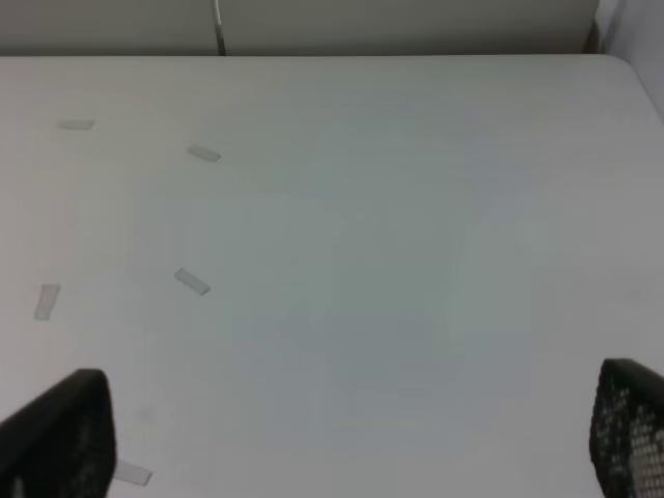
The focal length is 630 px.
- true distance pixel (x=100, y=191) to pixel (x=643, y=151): 48.8 centimeters
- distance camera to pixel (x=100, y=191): 54.4 centimeters
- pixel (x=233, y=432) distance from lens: 40.4 centimeters
